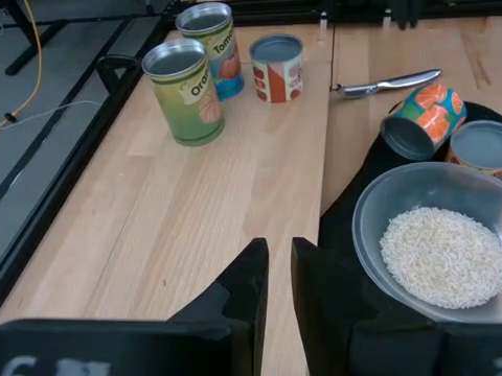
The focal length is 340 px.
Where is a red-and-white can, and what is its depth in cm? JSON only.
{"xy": [276, 68], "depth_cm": 38.9}
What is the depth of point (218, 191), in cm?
36.2
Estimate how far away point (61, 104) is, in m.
2.218
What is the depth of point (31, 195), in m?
1.748
